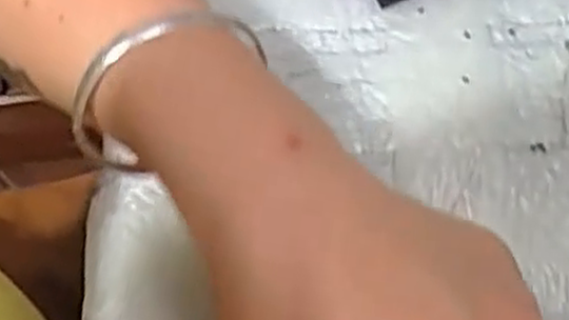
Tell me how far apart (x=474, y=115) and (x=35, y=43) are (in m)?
0.16

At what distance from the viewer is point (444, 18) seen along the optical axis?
31.4cm

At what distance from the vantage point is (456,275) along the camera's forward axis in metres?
0.20

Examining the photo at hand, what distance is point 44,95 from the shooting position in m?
0.24

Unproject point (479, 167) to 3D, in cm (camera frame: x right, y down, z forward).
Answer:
(7.1, 0.3, 29.2)

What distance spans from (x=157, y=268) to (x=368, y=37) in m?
0.12

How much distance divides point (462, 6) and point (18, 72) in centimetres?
16.9

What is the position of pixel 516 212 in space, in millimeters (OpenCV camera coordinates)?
(83, 19, 291)

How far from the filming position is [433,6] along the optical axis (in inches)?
12.45

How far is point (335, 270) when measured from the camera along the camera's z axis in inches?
7.20

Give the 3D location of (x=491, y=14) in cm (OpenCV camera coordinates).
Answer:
(8.2, -5.8, 31.4)

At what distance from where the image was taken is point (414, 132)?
299 mm

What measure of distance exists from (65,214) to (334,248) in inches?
13.48

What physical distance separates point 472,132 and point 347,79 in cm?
5.1

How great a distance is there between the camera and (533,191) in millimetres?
292

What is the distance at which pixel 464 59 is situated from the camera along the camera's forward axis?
12.17 inches

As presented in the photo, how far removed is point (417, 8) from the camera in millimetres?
315

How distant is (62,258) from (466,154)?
0.27 meters
